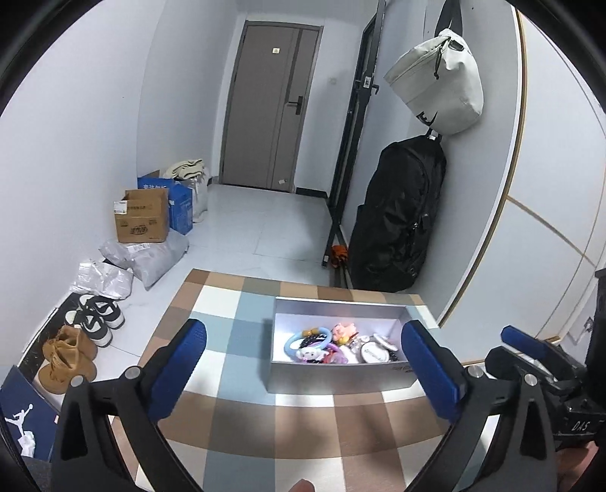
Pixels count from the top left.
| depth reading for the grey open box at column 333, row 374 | 21cm |
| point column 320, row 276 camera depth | 122cm |
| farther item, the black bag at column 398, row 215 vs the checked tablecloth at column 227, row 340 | The black bag |
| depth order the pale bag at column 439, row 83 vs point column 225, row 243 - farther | Point column 225, row 243 |
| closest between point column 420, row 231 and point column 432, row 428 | Point column 432, row 428 |
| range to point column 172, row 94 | 108cm |
